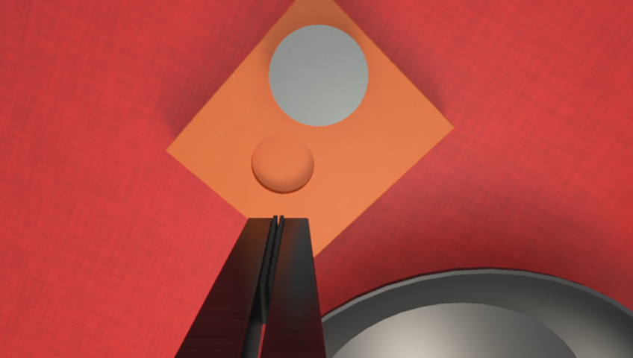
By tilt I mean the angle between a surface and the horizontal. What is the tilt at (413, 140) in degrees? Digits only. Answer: 0
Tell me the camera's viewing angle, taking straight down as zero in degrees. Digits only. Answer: 19
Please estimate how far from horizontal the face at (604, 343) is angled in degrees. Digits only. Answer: 28
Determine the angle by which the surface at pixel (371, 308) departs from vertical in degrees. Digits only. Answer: 62
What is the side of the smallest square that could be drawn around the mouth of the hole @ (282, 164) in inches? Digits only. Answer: 1.2
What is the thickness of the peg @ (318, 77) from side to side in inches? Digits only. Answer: 1.7
